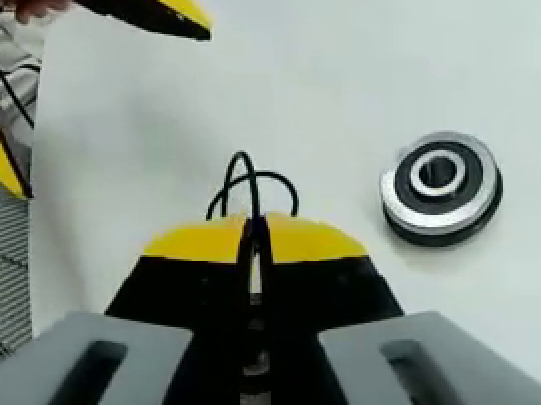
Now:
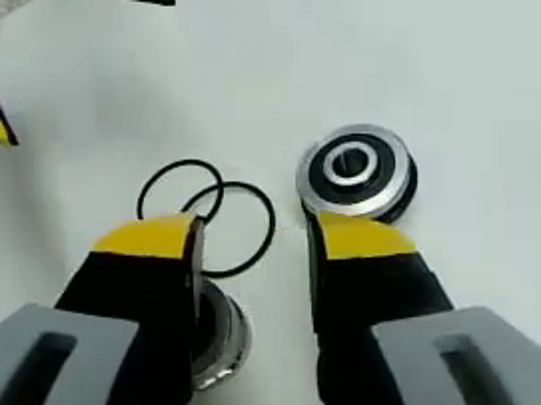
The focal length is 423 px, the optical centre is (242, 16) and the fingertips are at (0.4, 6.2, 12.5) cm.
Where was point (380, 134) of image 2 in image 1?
[465, 141]
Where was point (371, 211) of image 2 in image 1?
[459, 222]
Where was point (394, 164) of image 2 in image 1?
[482, 173]
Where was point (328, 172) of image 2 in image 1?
[415, 181]
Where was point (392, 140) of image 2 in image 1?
[478, 148]
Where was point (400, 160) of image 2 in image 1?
[487, 169]
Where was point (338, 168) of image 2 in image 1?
[425, 177]
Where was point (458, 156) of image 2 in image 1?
[540, 163]
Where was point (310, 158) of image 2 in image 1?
[395, 166]
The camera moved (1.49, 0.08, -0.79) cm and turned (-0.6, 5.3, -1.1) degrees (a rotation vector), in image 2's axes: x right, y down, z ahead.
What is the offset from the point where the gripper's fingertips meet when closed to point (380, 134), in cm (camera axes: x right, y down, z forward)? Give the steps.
In image 1: (465, 141)
Lens distortion: too large to triangulate
Depth ≈ 14.4 cm
Right of the camera ≈ 5.0 cm
Down from the camera ≈ 4.3 cm
Offset = (right, down, depth) − fingertips = (5.0, 4.3, 14.4) − (0.4, 6.2, 12.5) = (4.6, -1.9, 1.9) cm
Would the fingertips close on that exact spot? no
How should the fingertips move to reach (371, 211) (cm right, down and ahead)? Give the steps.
In image 1: (459, 222)
Lens distortion: too large to triangulate
Depth ≈ 12.2 cm
Right of the camera ≈ 4.2 cm
Down from the camera ≈ 6.3 cm
Offset = (right, down, depth) − fingertips = (4.2, 6.3, 12.2) − (0.4, 6.2, 12.5) = (3.8, 0.1, -0.3) cm
Would the fingertips close on that exact spot? maybe
